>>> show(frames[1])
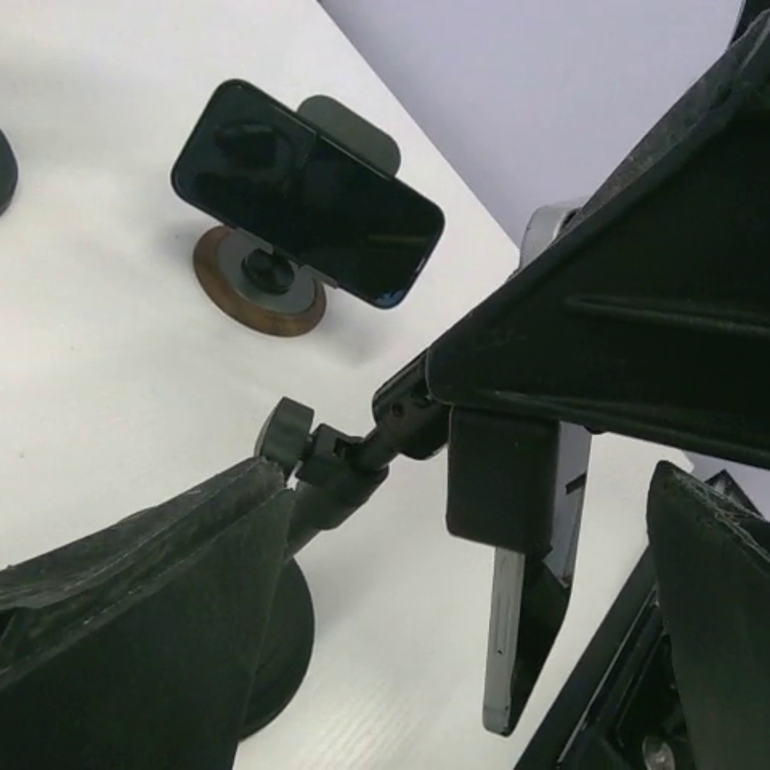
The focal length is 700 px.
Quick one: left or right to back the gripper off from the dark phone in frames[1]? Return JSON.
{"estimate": "right"}

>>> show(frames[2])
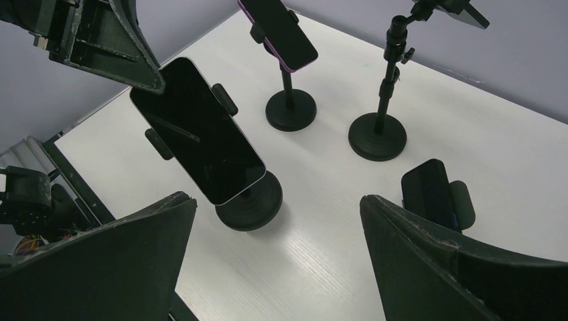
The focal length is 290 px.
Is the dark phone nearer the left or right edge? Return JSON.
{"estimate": "right"}

